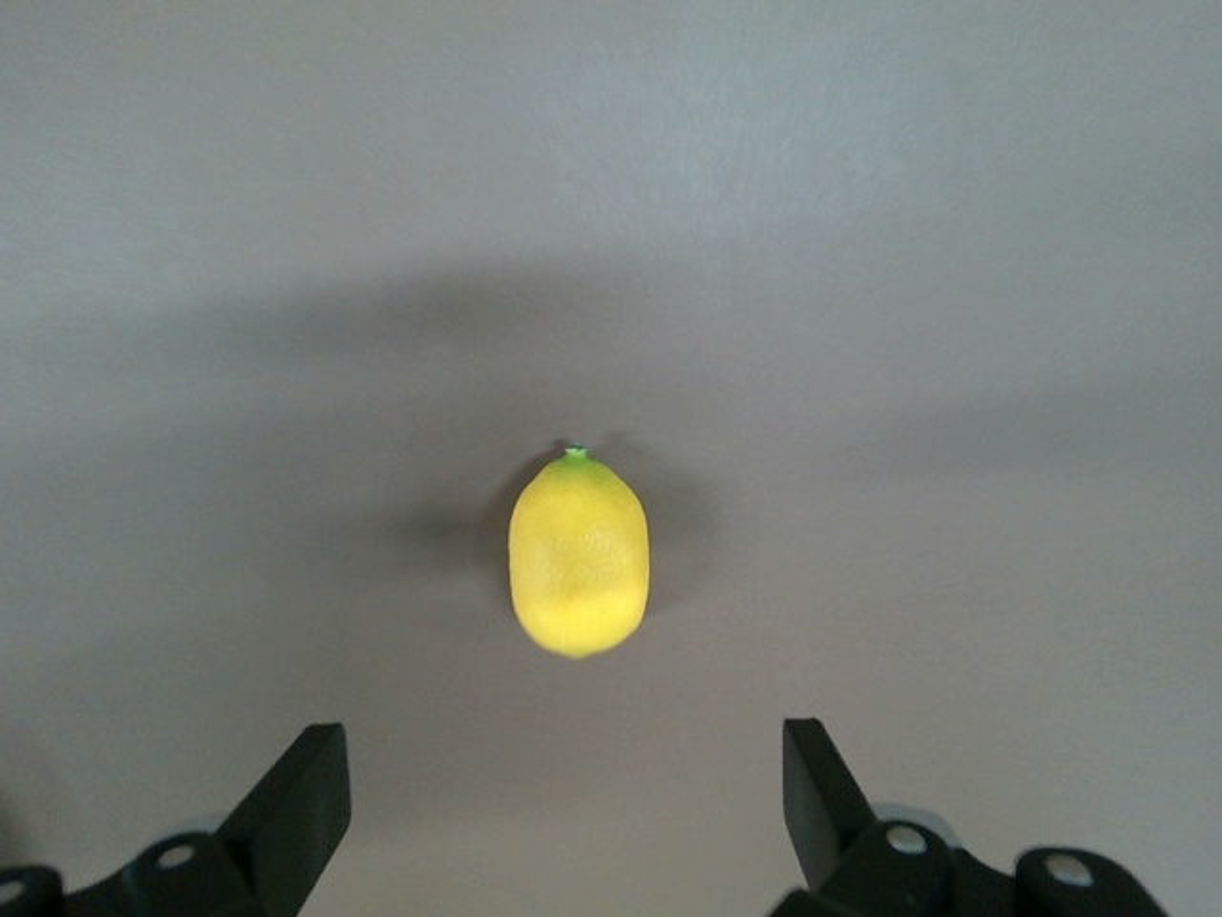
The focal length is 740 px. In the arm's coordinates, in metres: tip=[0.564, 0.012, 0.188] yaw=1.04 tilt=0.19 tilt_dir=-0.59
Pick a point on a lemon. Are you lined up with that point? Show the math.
Lemon: at (579, 535)
Going straight down, the gripper lands at: (587, 511)
Gap right in the picture ~ -0.004 m
Gap up in the picture ~ -0.008 m
Picture right, in the arm's axes = (cos(yaw), sin(yaw)) = (cos(1.04), sin(1.04)) = (0.506, 0.862)
Picture up, in the arm's axes = (-sin(yaw), cos(yaw)) = (-0.862, 0.506)
Move = gap right * picture right + gap up * picture up = -0.004 * (0.506, 0.862) + (-0.008) * (-0.862, 0.506) = (0.005, -0.007) m
New position = tip + move = (0.564, 0.012) + (0.005, -0.007) = (0.569, 0.005) m
Length of the move = sqrt(0.005**2 + (-0.007)**2) = 0.009 m
Lined up (within 0.02 m)? 0.009 < 0.02, so yes
